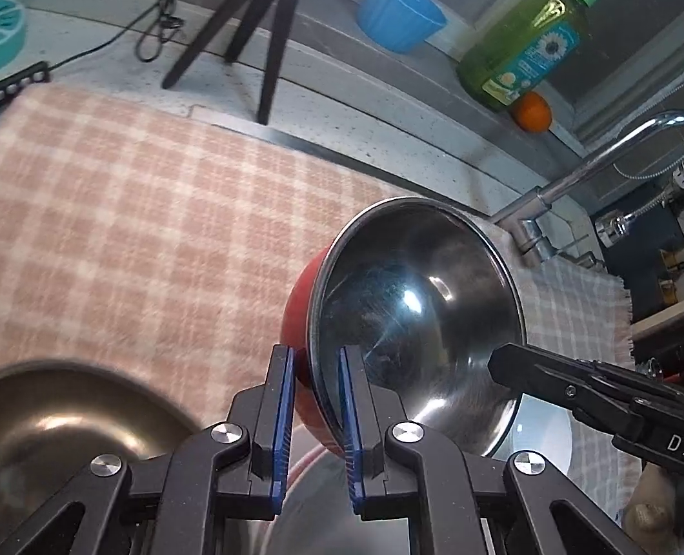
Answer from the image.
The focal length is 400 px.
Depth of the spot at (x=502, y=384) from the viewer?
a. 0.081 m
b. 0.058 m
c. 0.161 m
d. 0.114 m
c. 0.161 m
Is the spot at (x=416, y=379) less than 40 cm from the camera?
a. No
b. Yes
b. Yes
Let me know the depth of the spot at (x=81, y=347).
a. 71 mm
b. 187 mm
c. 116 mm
b. 187 mm
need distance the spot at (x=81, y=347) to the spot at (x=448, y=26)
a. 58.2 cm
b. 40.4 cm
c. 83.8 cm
a. 58.2 cm
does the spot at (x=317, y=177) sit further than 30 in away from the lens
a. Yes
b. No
b. No
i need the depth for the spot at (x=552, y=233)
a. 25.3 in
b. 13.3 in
a. 25.3 in
